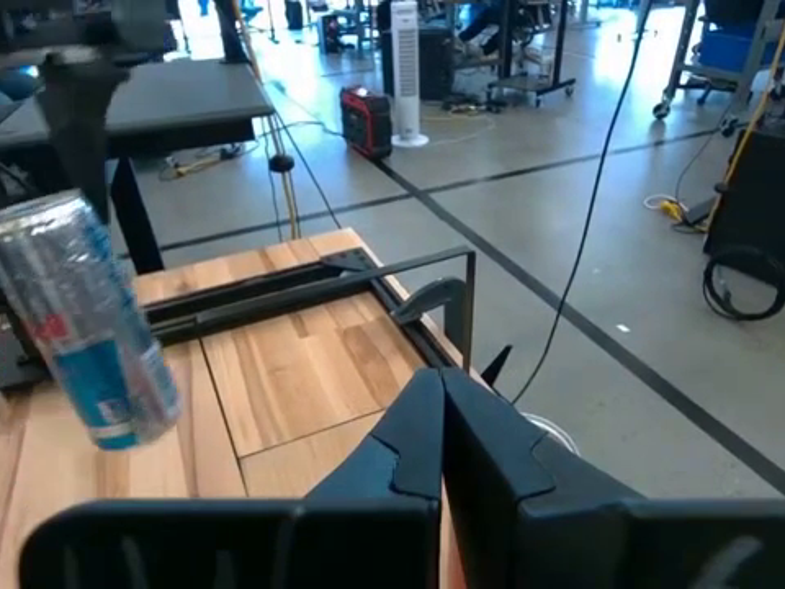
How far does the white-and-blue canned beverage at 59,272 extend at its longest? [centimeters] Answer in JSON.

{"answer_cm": 13.6}

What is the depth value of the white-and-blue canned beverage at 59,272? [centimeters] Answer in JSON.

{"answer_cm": 24.7}

